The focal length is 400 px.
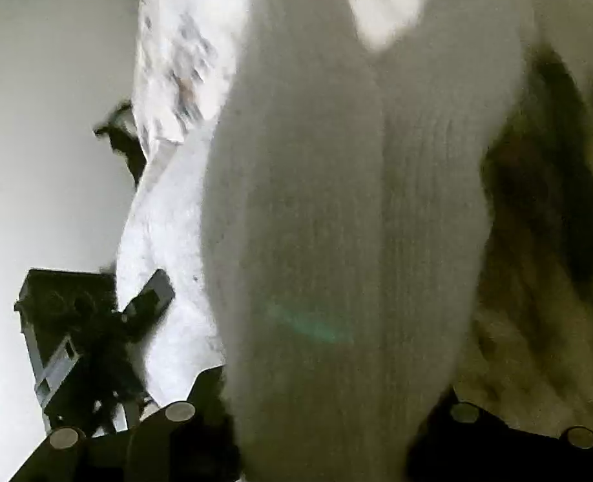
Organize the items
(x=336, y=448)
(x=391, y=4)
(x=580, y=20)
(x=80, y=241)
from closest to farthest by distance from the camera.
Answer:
1. (x=336, y=448)
2. (x=580, y=20)
3. (x=391, y=4)
4. (x=80, y=241)

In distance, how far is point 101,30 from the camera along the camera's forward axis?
1675 mm

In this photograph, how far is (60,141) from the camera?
1.690 metres

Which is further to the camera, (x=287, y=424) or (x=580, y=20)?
(x=580, y=20)

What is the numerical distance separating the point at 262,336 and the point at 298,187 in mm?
33

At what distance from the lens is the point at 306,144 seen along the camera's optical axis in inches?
3.40

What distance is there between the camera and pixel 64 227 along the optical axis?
5.770 ft

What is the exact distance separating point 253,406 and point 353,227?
0.046 m

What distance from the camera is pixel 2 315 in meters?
1.595

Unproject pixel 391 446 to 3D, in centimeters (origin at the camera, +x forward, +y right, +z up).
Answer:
(8.0, 2.1, -4.7)

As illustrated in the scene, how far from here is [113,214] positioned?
1.873m

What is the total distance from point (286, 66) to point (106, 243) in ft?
6.652

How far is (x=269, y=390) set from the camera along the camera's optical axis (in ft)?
0.274

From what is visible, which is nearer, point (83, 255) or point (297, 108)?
point (297, 108)

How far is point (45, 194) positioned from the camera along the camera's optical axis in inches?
66.46

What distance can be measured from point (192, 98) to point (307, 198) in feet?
1.686

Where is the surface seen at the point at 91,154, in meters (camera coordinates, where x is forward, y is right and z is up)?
(1.774, -1.034, 0.425)

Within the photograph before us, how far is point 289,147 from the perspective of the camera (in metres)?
0.087

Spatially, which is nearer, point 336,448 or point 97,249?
point 336,448

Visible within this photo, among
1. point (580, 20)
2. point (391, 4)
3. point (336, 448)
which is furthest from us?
point (391, 4)

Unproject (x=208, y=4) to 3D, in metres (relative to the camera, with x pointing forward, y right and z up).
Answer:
(0.448, -0.121, 0.310)

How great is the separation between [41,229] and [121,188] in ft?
1.568
